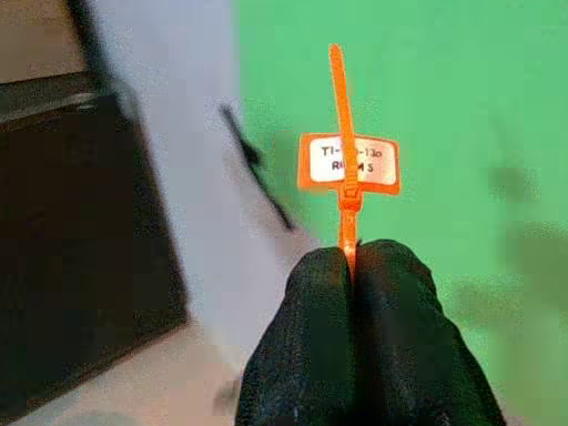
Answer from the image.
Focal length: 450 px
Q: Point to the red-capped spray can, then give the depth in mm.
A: No red-capped spray can in this image.
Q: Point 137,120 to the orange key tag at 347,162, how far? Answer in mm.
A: 619
